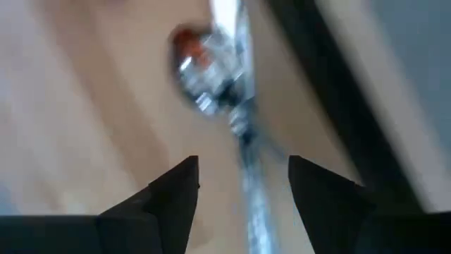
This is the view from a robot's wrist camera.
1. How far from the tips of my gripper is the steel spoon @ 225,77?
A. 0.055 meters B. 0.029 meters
A
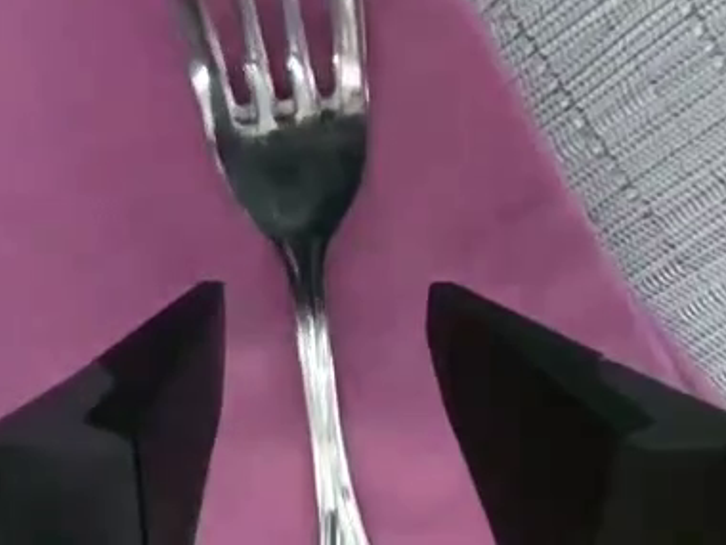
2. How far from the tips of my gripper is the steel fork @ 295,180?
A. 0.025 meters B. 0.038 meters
A
